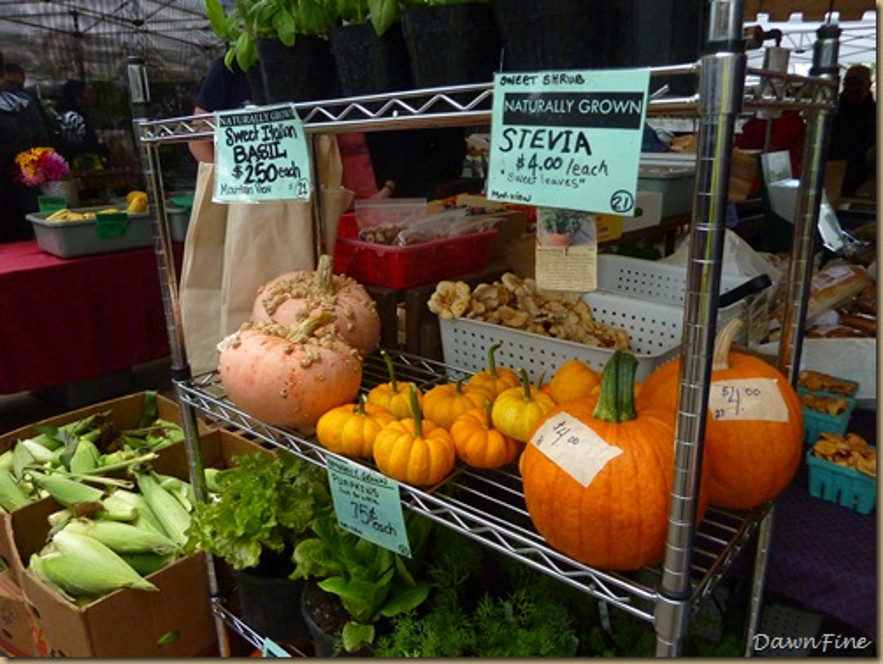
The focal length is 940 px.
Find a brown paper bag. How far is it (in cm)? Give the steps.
Location: (248, 252)
Edges: (185, 343), (336, 141)
Size in the image = sqrt((336 - 185)^2 + (343 - 141)^2) = 252 px
Physical size: about 40.0 cm
Depth = focal length * physical size / size in the image = 940 * 40.0 / 252 = 149.2 cm
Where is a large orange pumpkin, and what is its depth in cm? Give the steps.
Location: (603, 475)
Edges: (603, 568), (613, 353)
Size in the image = sqrt((613 - 603)^2 + (568 - 353)^2) = 215 px
Physical size: about 21.4 cm
Depth = focal length * physical size / size in the image = 940 * 21.4 / 215 = 93.6 cm
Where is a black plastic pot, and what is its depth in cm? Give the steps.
Location: (371, 60)
Edges: (329, 41), (413, 79)
Size in the image = sqrt((413 - 329)^2 + (79 - 41)^2) = 92 px
Physical size: about 11.4 cm
Depth = focal length * physical size / size in the image = 940 * 11.4 / 92 = 116.5 cm
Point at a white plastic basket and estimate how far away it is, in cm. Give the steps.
Location: (557, 352)
Edges: (443, 350), (680, 329)
Size in the image = sqrt((680 - 443)^2 + (350 - 329)^2) = 238 px
Physical size: about 33.8 cm
Depth = focal length * physical size / size in the image = 940 * 33.8 / 238 = 133.5 cm
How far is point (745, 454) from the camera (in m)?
0.989
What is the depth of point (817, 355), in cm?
139.7
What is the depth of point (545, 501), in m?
0.957
